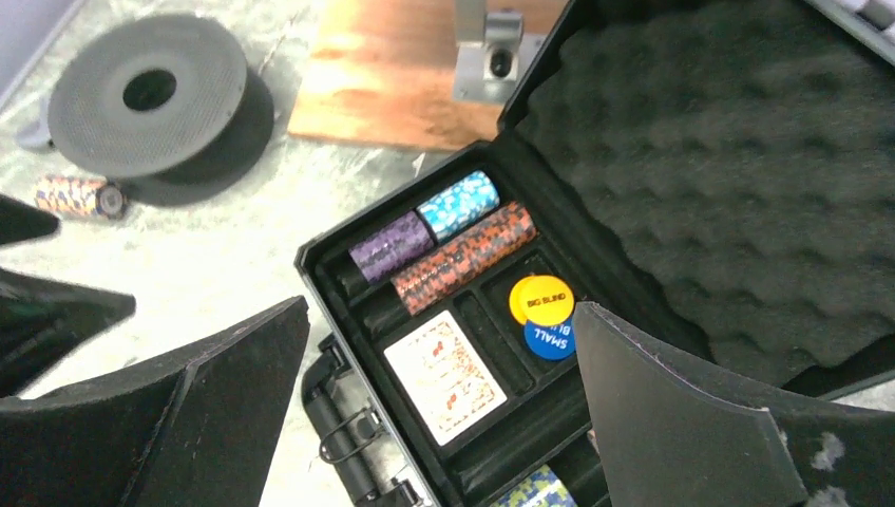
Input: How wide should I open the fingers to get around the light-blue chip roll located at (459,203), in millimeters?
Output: about 40 mm
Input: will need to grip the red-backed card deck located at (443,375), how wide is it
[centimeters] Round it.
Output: about 7 cm
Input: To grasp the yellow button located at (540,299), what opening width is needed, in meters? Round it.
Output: about 0.05 m
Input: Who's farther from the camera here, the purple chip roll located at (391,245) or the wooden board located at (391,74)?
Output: the wooden board
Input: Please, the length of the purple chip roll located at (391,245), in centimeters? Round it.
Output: about 7 cm
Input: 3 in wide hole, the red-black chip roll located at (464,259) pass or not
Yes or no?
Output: yes
